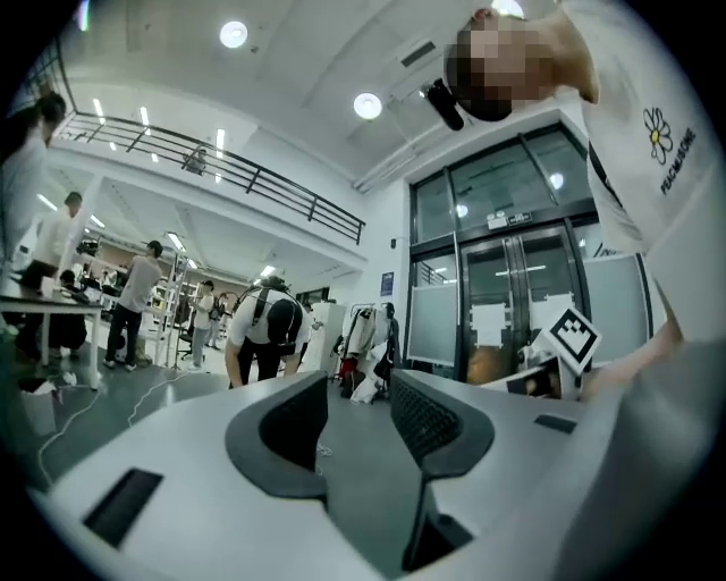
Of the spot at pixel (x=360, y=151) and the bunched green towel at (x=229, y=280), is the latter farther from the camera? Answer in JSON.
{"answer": null}

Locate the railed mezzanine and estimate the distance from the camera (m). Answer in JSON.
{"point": [227, 170], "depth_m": 2.23}

